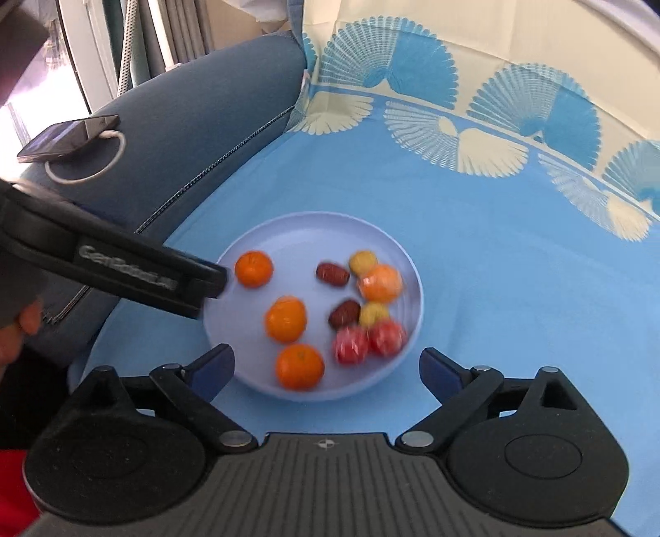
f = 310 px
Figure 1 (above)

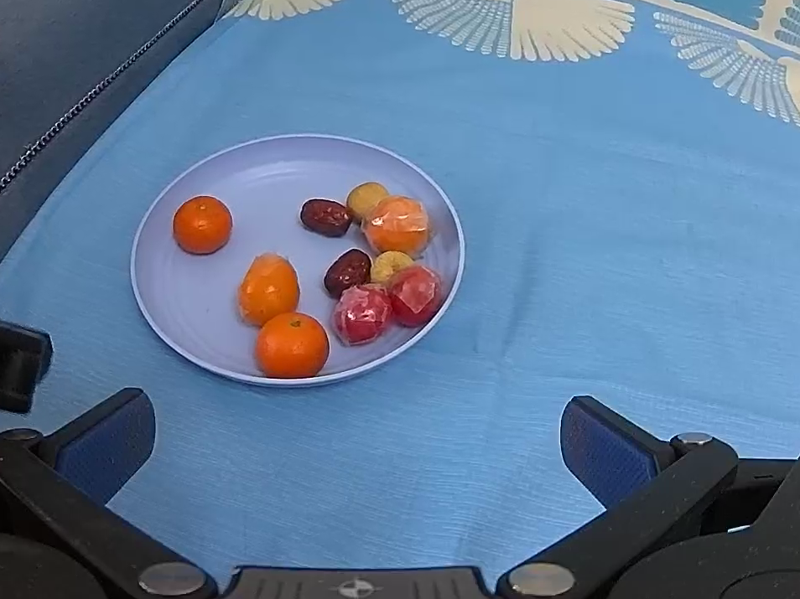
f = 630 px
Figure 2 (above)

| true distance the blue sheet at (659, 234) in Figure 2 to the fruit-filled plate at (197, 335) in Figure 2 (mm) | 311 |
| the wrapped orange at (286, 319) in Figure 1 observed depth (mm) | 250 |
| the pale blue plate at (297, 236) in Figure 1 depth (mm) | 333 |
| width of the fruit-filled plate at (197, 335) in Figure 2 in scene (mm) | 200 |
